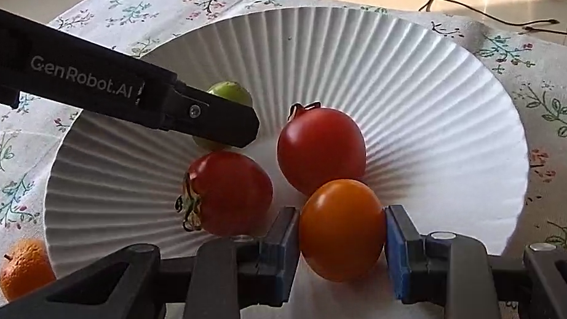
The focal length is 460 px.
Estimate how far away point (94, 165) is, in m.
0.192
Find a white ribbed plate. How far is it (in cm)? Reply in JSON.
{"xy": [441, 128], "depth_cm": 20.4}
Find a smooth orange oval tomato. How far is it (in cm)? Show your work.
Location: (342, 222)
Edges: (342, 179), (342, 281)
Span in the image = 281 - 179 = 102 px
Physical span ≈ 3.3 cm
Depth = focal length * physical span / span in the image = 460 * 3.3 / 102 = 14.9 cm
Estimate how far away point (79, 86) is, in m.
0.102
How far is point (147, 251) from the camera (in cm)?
8.7
